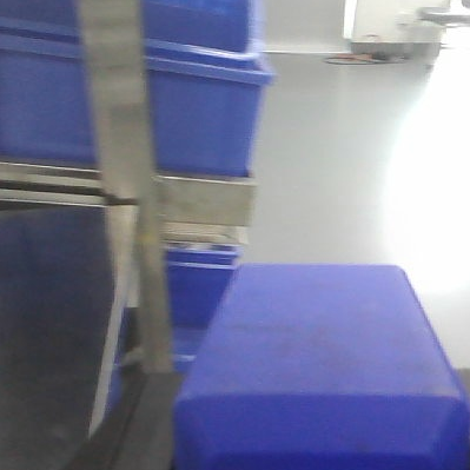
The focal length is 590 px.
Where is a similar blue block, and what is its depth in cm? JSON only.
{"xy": [319, 355], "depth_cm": 9.2}
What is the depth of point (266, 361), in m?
0.090
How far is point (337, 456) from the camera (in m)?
0.075
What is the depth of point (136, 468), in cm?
8.5
